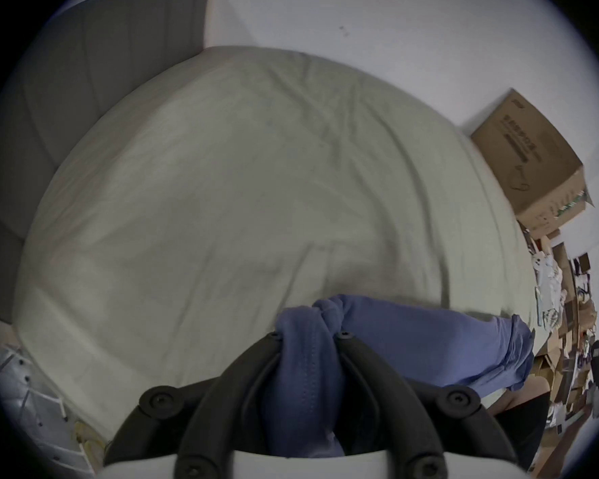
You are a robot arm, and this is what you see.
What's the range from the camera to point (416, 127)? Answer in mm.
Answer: 428 mm
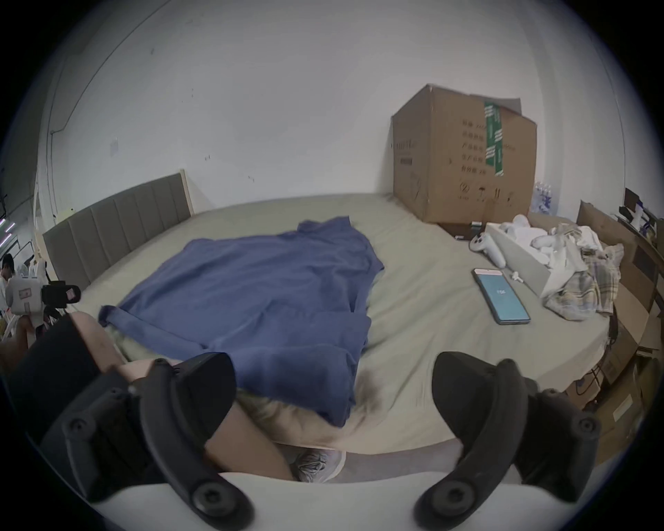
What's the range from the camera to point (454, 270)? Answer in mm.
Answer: 370 mm
